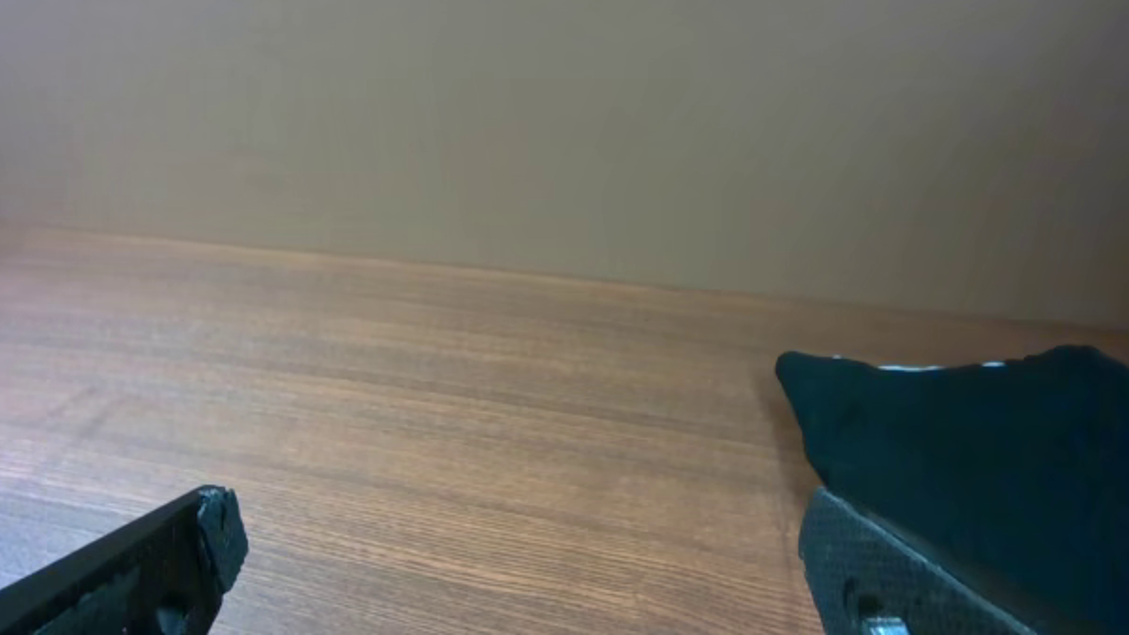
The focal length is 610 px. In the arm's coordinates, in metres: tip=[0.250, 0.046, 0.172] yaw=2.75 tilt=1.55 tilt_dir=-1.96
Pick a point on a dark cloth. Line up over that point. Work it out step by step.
Dark cloth: at (975, 449)
Going straight down, the gripper lands: below the image
Gap right in the image ≈ 0.287 m
Gap up in the image ≈ 0.231 m
Image right, in the arm's axes = (cos(yaw), sin(yaw)) = (cos(2.75), sin(2.75)) = (-0.924, 0.382)
Image up, in the arm's axes = (-sin(yaw), cos(yaw)) = (-0.382, -0.924)
Move = gap right × image right + gap up × image up = 0.287 × (-0.924, 0.382) + 0.231 × (-0.382, -0.924) = (-0.353, -0.104) m
New position = tip + move = (0.250, 0.046) + (-0.353, -0.104) = (-0.103, -0.058) m
Length of the move = √((-0.353)² + (-0.104)²) = 0.368 m
Already lined up (within 0.02 m)? 0.368 ≥ 0.02, so no
